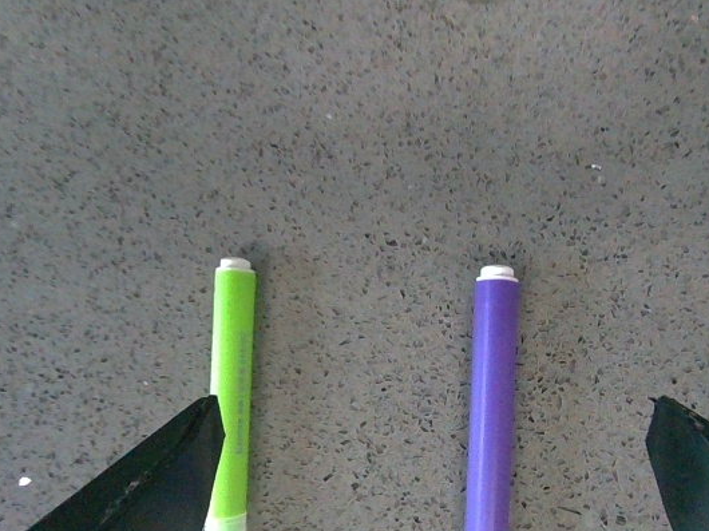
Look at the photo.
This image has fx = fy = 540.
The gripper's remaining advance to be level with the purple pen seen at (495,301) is 8.4 cm.
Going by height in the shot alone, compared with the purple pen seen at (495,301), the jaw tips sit lower.
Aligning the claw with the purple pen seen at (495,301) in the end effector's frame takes 3.1 cm right and 2.2 cm down.
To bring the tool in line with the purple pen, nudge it right.
